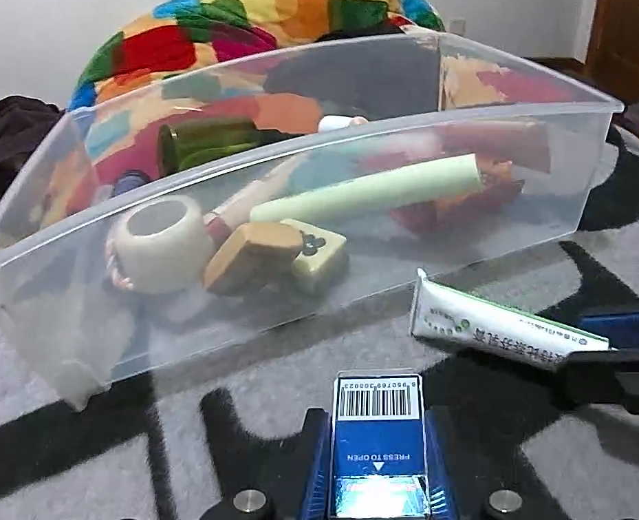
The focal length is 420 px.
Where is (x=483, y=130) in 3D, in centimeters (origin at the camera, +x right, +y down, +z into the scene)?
(5.5, -4.6, 13.3)

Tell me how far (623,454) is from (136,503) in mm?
161

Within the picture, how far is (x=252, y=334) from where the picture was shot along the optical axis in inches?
6.30

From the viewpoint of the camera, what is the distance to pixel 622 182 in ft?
0.732

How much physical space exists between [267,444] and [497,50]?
23.6 centimetres

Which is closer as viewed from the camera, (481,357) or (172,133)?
(481,357)

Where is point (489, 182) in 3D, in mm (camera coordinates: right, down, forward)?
(63, -31, 149)

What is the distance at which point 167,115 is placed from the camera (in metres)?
0.240

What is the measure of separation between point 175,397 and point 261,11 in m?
0.826

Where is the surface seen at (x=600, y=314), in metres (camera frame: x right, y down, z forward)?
(0.091, 0.016, 0.116)

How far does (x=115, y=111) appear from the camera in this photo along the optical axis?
0.228 metres

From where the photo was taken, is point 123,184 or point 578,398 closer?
point 578,398

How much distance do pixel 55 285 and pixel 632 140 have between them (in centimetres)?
37.1

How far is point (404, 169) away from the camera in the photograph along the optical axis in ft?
0.441

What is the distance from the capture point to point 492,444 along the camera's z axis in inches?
4.43

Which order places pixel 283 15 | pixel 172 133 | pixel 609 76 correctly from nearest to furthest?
pixel 172 133 → pixel 283 15 → pixel 609 76

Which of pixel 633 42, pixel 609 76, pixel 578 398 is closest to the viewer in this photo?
pixel 578 398

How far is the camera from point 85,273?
11.8 cm

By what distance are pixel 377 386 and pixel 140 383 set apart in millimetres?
94

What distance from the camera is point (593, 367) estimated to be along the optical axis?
0.330 feet

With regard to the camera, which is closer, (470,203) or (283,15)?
(470,203)

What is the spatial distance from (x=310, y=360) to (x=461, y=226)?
7.8 cm

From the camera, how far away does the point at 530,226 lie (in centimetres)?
17.4
